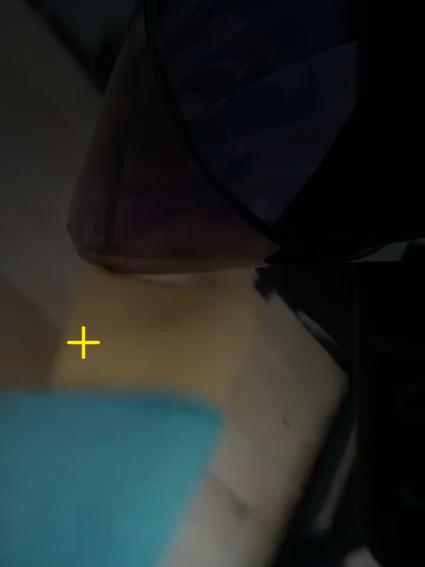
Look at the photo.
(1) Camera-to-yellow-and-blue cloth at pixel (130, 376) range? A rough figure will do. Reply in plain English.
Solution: The distance from the camera to the yellow-and-blue cloth at pixel (130, 376) is 7 inches.
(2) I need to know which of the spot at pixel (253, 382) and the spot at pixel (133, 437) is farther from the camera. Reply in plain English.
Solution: Depth comparison of the spot at pixel (253, 382) and the spot at pixel (133, 437): the farther is the spot at pixel (253, 382).
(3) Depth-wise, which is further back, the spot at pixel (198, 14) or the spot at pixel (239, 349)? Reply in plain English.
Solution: Checking the spot at pixel (198, 14) against the spot at pixel (239, 349), the farther from the camera turns out to be the spot at pixel (239, 349).
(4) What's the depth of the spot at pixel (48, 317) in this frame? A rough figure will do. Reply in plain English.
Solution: In this image, the depth of the spot at pixel (48, 317) is roughly 12 inches.
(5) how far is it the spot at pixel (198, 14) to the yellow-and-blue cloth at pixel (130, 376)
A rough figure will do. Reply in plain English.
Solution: The spot at pixel (198, 14) and the yellow-and-blue cloth at pixel (130, 376) are 6 inches apart.
